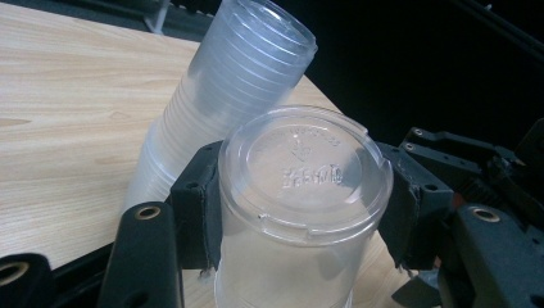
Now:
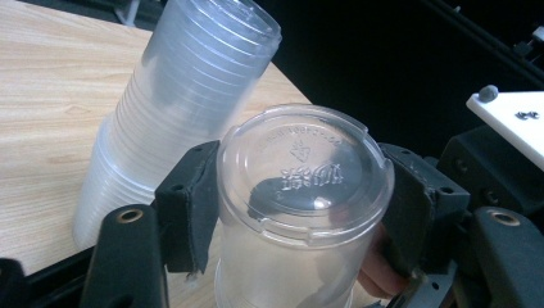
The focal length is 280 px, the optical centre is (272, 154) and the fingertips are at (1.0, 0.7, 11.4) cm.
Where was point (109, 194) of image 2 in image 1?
[154, 191]
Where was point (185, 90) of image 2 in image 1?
[228, 97]
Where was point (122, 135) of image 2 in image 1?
[169, 137]
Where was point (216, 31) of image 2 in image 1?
[257, 43]
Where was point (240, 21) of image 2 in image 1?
[280, 33]
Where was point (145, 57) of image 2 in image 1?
[192, 67]
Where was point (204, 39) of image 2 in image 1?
[247, 50]
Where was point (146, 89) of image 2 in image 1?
[193, 96]
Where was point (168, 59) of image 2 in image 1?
[214, 70]
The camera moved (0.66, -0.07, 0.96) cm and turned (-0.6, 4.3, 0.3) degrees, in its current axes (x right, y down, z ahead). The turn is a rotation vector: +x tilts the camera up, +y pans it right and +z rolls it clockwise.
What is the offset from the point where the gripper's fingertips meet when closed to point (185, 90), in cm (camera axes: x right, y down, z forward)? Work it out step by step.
In image 1: (228, 97)
Lens distortion: small
Without the rotation = (228, 97) rotated by (0.6, -4.3, -0.3) degrees = (206, 93)
Parallax in x = 206 - 185 = 21 px
Pixels from centre = 206 - 272 = -66 px
Depth = (focal length × move right - pixels from centre × move ahead) / parallax = (280 × 0.66 - (-66) × 0.96) / 21 = (184.8 - (-63.36)) / 21 = 248.16 / 21 = 11.8 cm
Right of the camera = (x - centre x) × depth / focal length = (185 - 272) × 11.8 / 280 = -3.7 cm
Down from the camera = (y - centre y) × depth / focal length = (90 - 154) × 11.8 / 280 = -2.7 cm
Offset = (right, down, depth) - fingertips = (-3.7, -2.7, 11.8) - (1.0, 0.7, 11.4) = (-4.7, -3.4, 0.4) cm
Would closing now pinch that exact spot? no
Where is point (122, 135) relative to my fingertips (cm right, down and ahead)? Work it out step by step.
In image 1: (169, 137)
Lens distortion: small
Without the rotation = (169, 137) rotated by (0.6, -4.3, -0.3) degrees = (144, 134)
Parallax in x = 144 - 122 = 22 px
Pixels from centre = 144 - 272 = -128 px
Depth = (focal length × move right - pixels from centre × move ahead) / parallax = (280 × 0.66 - (-128) × 0.96) / 22 = (184.8 - (-122.88)) / 22 = 307.68 / 22 = 14.0 cm
Right of the camera = (x - centre x) × depth / focal length = (122 - 272) × 14.0 / 280 = -7.5 cm
Down from the camera = (y - centre y) × depth / focal length = (135 - 154) × 14.0 / 280 = -0.9 cm
Offset = (right, down, depth) - fingertips = (-7.5, -0.9, 14.0) - (1.0, 0.7, 11.4) = (-8.5, -1.6, 2.6) cm
Would closing now pinch that exact spot? no
